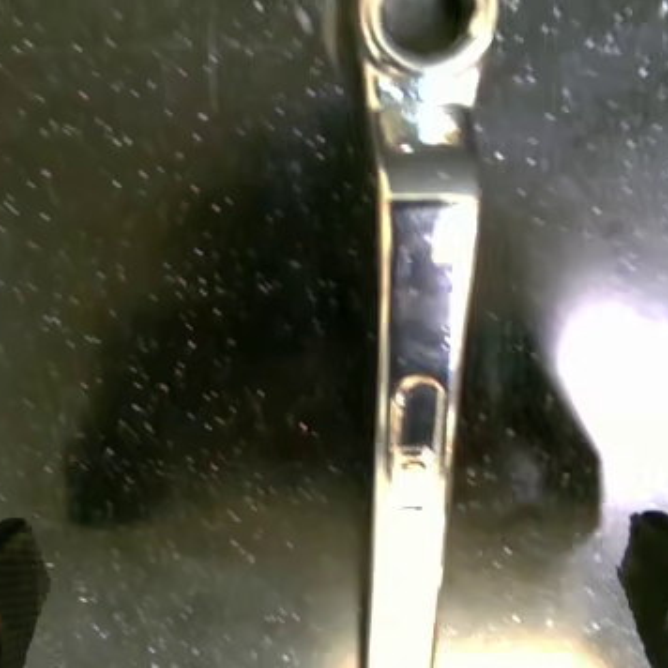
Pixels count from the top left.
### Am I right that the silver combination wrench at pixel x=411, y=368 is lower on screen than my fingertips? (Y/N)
N

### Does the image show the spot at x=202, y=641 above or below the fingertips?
below

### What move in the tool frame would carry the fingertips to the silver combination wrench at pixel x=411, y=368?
right 1.3 cm, up 2.7 cm, forward 1.5 cm

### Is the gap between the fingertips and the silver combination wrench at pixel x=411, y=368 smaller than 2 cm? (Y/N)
N

